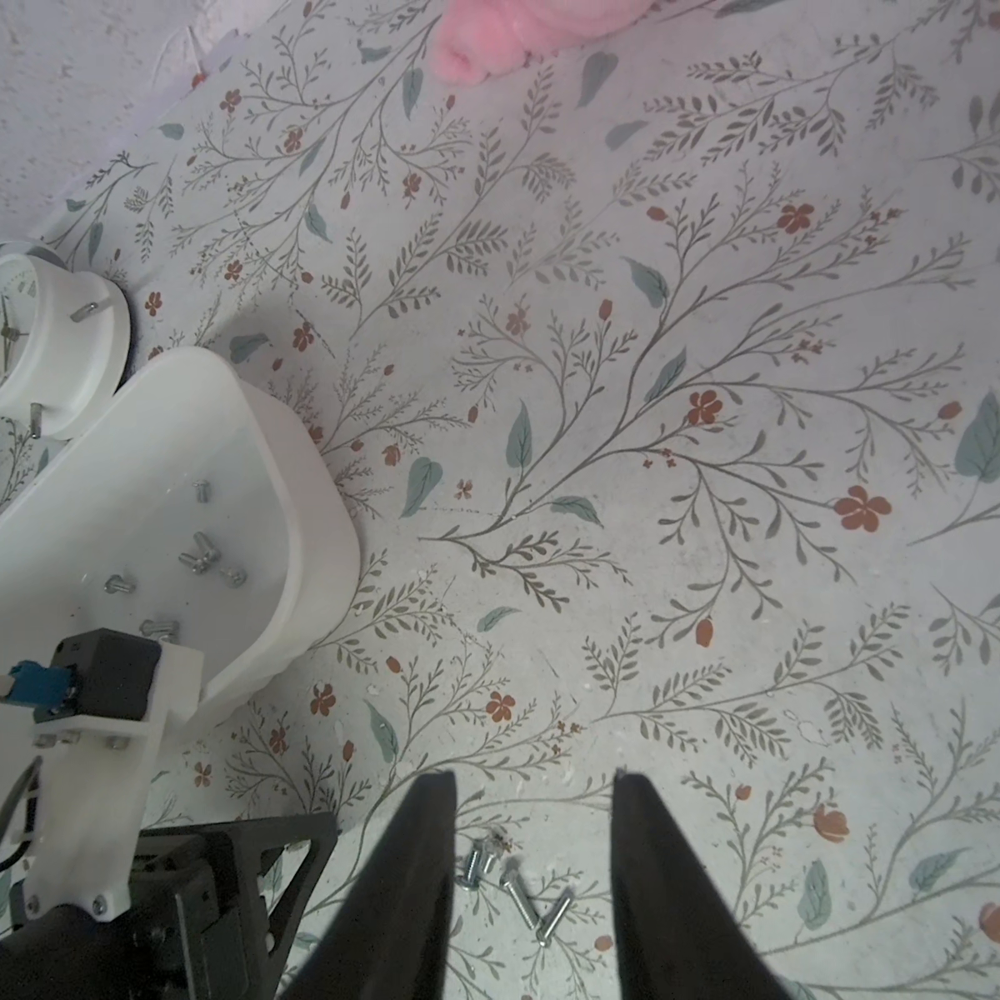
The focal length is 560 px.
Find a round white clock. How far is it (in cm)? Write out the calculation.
Position in the image: (33, 352)
Opposite edges: (3, 415), (73, 272)
Span in pixels = sqrt((73 - 3)**2 + (415 - 272)**2) = 159 px
Physical span ~ 9.8 cm
Depth = focal length * physical span / span in pixels = 560 * 9.8 / 159 = 34.5 cm
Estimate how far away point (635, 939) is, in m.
0.071
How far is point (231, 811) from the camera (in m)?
0.317
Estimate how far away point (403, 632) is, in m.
0.295
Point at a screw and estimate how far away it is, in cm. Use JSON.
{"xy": [512, 883], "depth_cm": 25.4}
